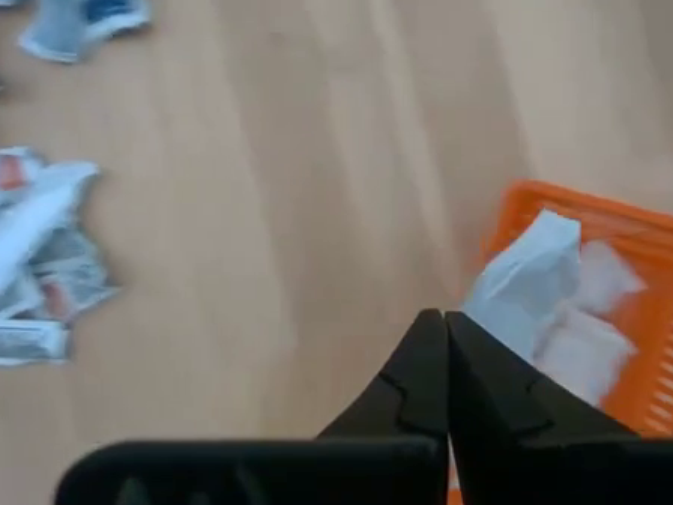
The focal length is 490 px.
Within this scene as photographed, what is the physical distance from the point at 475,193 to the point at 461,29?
8.3 centimetres

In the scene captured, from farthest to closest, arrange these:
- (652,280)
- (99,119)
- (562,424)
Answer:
(99,119), (652,280), (562,424)

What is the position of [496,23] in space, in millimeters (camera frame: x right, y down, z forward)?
(81, -116, 239)

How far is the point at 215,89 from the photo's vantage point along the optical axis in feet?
0.885

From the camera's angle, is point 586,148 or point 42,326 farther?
point 42,326

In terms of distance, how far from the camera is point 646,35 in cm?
22.5

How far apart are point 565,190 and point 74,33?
0.268 metres

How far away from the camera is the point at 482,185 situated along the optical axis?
243 mm

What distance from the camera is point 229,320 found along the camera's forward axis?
27.9 cm

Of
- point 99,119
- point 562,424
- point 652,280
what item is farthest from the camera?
point 99,119

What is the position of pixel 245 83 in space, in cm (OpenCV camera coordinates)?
(-4.7, -9.0, 26.6)

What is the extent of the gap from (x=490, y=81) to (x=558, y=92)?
0.112 feet

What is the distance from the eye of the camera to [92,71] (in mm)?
283

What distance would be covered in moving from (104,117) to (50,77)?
39mm

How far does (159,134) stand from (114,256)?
72mm

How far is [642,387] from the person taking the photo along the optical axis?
0.223 metres

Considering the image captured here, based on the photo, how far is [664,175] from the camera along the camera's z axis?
0.737ft

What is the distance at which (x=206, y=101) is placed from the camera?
271 mm

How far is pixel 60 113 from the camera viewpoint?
28.7 centimetres

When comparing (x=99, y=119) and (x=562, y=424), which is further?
(x=99, y=119)

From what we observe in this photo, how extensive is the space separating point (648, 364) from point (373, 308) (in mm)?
139

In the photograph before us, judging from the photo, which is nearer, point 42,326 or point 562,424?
point 562,424

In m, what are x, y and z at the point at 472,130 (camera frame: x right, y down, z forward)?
(0.070, -0.062, 0.244)
